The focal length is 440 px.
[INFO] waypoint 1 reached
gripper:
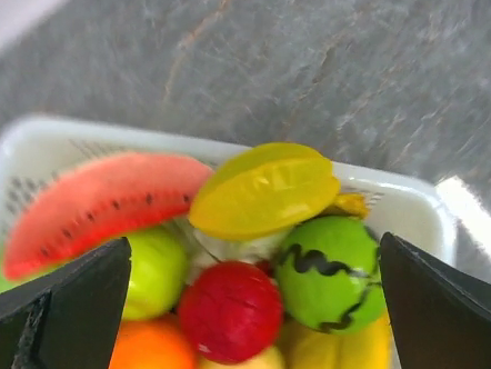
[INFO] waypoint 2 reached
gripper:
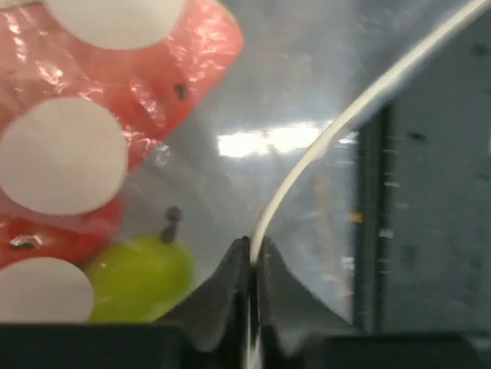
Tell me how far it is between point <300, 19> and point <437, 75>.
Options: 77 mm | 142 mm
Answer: 77 mm
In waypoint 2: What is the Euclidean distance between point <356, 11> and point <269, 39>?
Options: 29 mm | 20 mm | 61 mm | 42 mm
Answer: 42 mm
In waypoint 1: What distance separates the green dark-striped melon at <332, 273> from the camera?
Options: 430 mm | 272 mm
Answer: 272 mm
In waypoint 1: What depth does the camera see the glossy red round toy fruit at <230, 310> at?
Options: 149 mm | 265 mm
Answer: 265 mm
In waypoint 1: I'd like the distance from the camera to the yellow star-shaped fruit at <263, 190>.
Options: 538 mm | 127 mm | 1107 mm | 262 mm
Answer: 262 mm
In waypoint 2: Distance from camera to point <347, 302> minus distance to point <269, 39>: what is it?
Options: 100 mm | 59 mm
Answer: 59 mm
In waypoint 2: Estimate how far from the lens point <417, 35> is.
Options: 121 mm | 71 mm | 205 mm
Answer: 205 mm
